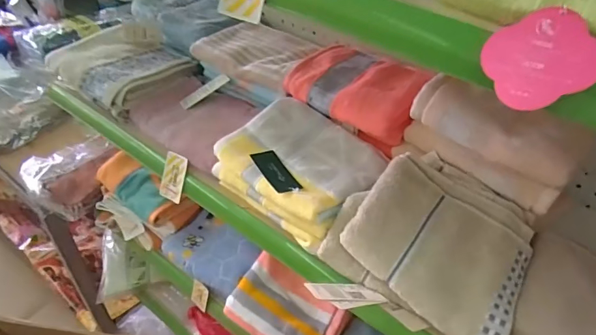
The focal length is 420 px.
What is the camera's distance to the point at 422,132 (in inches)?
22.06

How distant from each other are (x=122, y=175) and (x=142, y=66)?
11.15 inches

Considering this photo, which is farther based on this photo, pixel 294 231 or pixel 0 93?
pixel 0 93

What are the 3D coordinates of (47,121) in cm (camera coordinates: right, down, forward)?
(-69.2, -12.7, 117.1)

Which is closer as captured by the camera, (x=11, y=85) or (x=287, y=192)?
(x=287, y=192)

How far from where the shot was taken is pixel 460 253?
44.0 cm

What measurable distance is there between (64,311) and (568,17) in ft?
5.03

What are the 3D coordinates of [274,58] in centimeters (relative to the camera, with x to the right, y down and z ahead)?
(-3.9, -18.0, 70.1)

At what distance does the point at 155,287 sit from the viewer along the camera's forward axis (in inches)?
45.18

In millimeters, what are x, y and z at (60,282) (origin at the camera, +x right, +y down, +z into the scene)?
(-798, 386, 1421)

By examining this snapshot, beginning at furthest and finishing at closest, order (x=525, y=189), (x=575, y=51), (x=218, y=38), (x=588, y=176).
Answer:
(x=218, y=38) → (x=588, y=176) → (x=525, y=189) → (x=575, y=51)

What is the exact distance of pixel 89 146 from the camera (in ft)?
3.25

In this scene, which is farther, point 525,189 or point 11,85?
point 11,85

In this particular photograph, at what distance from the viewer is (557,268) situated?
44.5 centimetres

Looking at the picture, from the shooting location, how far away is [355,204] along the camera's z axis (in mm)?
490

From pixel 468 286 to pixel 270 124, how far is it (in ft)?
1.06

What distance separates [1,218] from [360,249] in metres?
1.65

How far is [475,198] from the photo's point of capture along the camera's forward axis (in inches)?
19.59

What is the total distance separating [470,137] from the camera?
1.682 feet

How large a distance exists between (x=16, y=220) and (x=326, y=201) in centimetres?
155.8

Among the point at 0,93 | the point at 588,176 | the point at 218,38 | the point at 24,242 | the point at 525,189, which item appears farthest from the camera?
the point at 24,242

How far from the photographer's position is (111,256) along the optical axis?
1191mm

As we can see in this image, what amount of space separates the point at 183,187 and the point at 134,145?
117 mm
